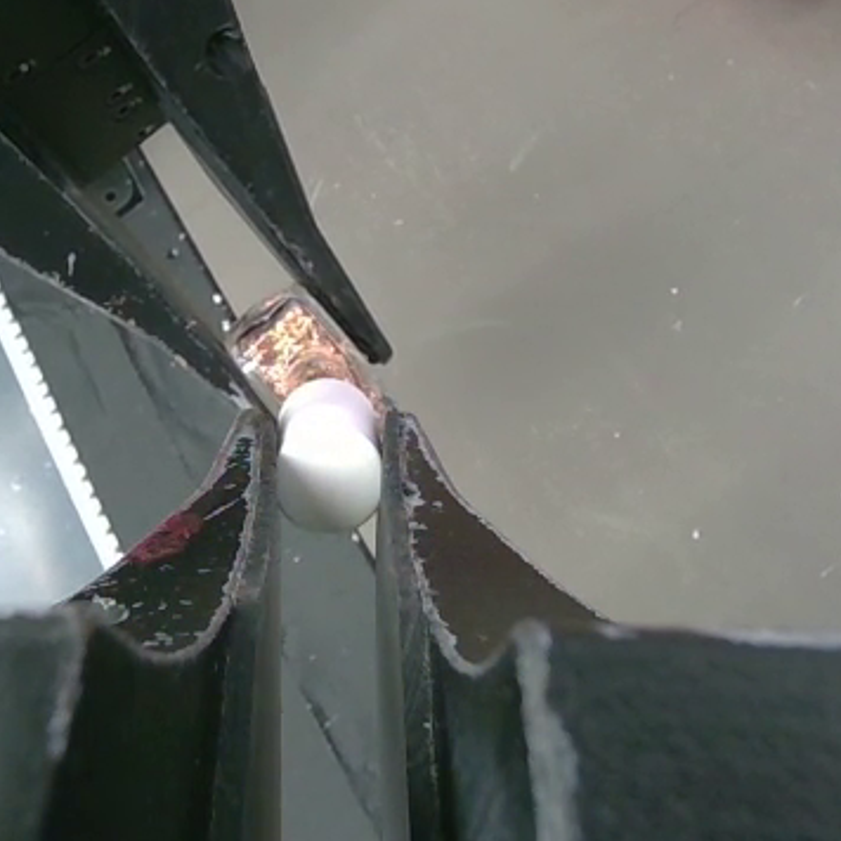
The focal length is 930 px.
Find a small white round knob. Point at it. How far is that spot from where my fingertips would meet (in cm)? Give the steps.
Where the fingertips would meet: pixel (340, 431), depth ≈ 14.9 cm
Small white round knob: pixel (329, 450), depth ≈ 12.5 cm
Forward = object depth − fingertip depth = 12.5 − 14.9 = -2.4 cm
Right of the fingertips ≈ -0.1 cm
Down from the fingertips ≈ -0.1 cm
Distance = √(forward² + right² + down²) = √((-2.4)² + (-0.1)² + (-0.1)²) = 2.4 cm
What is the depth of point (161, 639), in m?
0.068
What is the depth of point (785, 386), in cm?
41.3
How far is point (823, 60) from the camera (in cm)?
43.9
